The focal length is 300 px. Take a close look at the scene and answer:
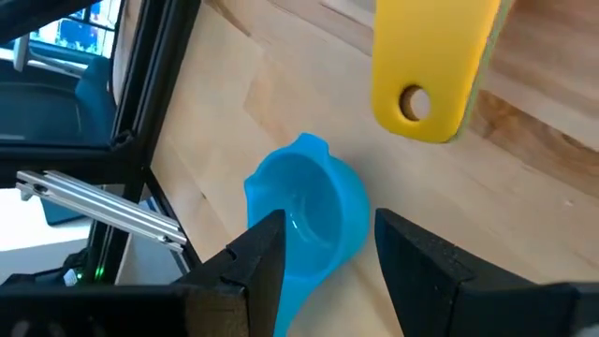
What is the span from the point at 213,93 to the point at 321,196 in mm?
149

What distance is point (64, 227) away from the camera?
2.421 m

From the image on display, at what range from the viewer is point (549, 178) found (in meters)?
0.109

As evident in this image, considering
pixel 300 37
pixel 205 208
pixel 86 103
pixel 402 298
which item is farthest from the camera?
pixel 86 103

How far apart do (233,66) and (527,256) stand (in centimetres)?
21.6

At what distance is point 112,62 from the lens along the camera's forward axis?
1.284ft

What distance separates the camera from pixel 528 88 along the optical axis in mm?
113

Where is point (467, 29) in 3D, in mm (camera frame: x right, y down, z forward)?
(40, -34, 74)

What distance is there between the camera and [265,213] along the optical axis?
16.8 centimetres

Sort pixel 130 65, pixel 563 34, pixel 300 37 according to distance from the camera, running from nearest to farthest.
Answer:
1. pixel 563 34
2. pixel 300 37
3. pixel 130 65

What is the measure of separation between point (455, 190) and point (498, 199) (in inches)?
0.64

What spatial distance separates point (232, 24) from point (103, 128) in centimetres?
148.2

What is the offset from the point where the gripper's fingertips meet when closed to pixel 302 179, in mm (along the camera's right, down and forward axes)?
(-12, -13, 49)

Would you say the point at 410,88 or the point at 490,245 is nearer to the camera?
the point at 410,88

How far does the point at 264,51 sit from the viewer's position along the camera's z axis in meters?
0.210

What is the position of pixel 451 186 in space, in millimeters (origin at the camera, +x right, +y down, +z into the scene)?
(64, 8, 131)

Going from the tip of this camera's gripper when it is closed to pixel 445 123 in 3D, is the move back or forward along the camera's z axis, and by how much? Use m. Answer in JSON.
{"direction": "back", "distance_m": 0.024}

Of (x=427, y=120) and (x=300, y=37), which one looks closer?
(x=427, y=120)

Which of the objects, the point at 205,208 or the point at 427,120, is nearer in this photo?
the point at 427,120

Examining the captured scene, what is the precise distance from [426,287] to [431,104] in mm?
49

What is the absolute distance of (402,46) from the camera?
8.6cm

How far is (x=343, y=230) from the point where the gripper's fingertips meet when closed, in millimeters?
23

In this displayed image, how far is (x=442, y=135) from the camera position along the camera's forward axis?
87 millimetres

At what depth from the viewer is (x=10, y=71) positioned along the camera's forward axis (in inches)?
59.32

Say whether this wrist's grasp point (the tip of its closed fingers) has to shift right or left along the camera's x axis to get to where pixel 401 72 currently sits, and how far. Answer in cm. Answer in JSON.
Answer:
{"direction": "right", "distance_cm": 1.8}

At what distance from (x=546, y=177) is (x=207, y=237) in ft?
0.781

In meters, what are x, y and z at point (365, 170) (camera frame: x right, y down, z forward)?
(0.032, 0.001, 0.159)
